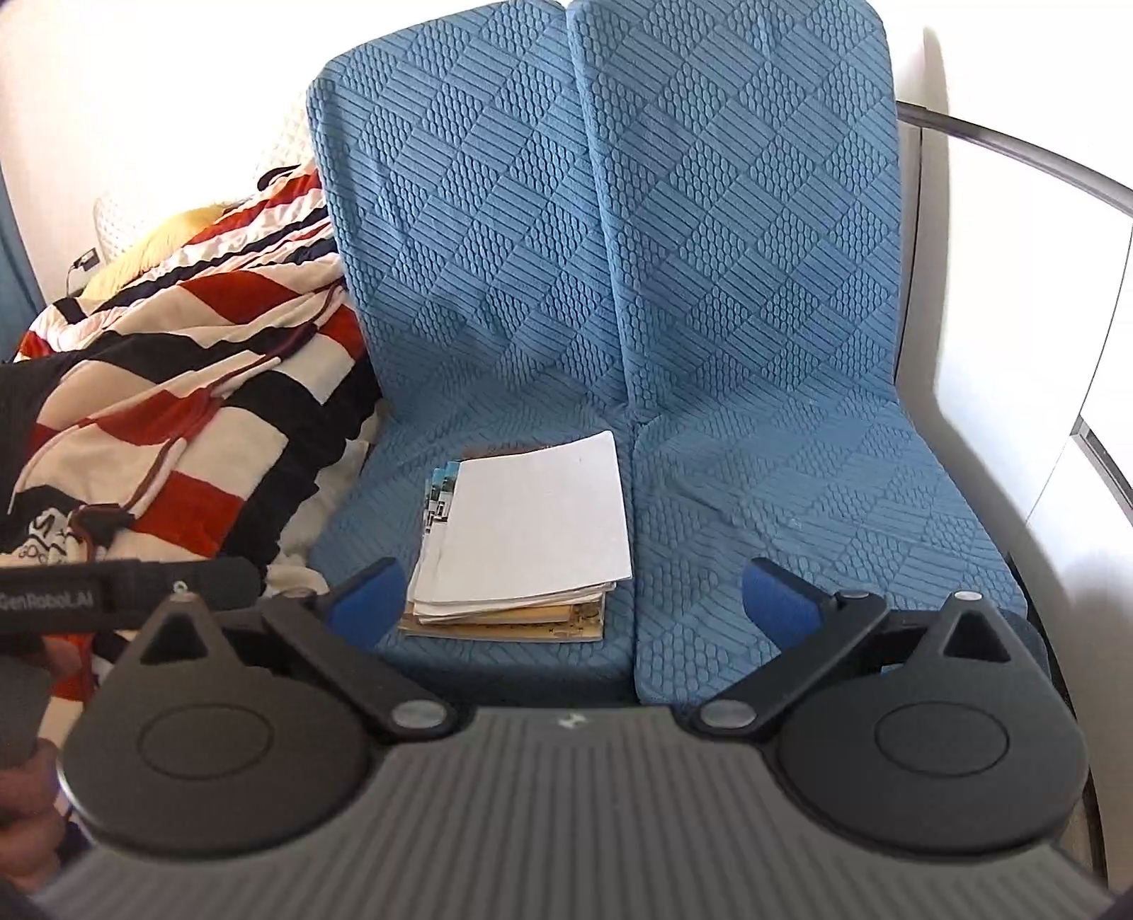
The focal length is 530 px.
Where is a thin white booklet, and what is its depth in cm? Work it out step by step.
Pixel: (537, 522)
Edge pixels: (443, 538), (623, 504)
Size in pixels = √((623 − 443)² + (538 − 504)²) = 183 px
Physical size ≈ 17.4 cm
Distance from the camera = focal length × physical size / size in pixels = 530 × 17.4 / 183 = 50.4 cm
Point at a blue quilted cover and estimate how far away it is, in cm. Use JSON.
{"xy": [631, 219], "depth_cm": 51.2}
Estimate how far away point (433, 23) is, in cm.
43.8
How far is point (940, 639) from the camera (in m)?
0.064
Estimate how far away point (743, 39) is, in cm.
40.0
